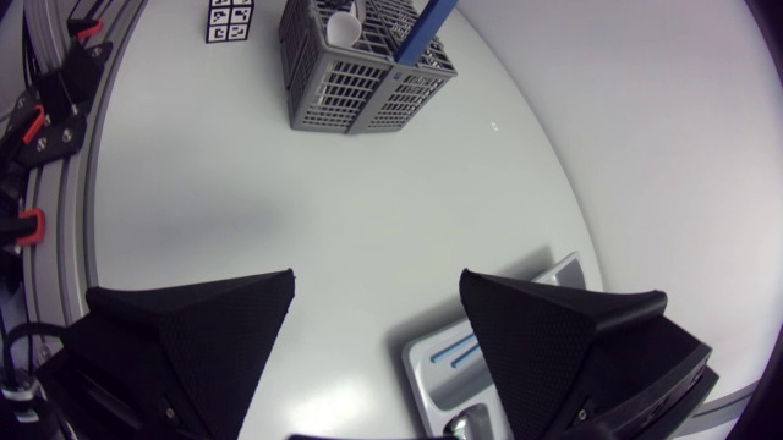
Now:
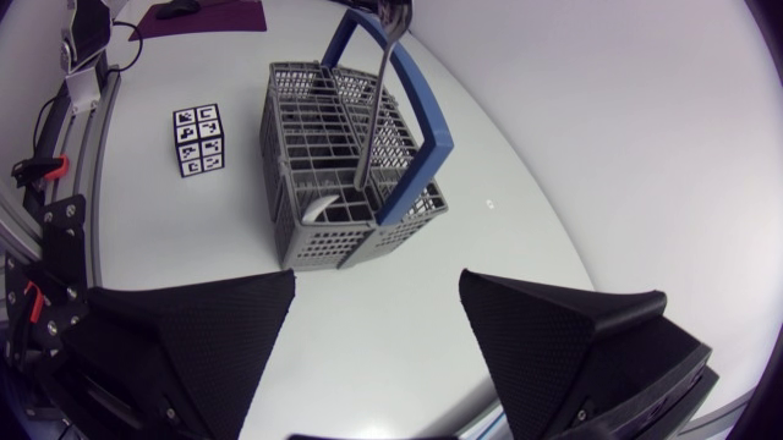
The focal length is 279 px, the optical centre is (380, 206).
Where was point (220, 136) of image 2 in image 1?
[251, 6]
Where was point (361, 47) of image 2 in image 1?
out of view
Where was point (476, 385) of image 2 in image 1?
hidden
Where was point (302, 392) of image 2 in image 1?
[278, 242]
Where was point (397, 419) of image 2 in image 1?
[379, 302]
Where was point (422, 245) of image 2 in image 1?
[426, 137]
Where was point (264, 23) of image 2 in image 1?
out of view
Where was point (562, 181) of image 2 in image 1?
[569, 134]
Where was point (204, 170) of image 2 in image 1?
[228, 39]
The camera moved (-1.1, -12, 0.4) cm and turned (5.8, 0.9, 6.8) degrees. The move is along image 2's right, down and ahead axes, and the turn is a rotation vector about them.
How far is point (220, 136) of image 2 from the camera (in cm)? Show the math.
Same point in image 1: (251, 6)
Lens distortion: too large to triangulate
Depth ~ 26.8 cm
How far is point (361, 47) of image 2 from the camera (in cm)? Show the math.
Same point in image 1: out of view, so can't triangulate
Depth ~ 64.9 cm
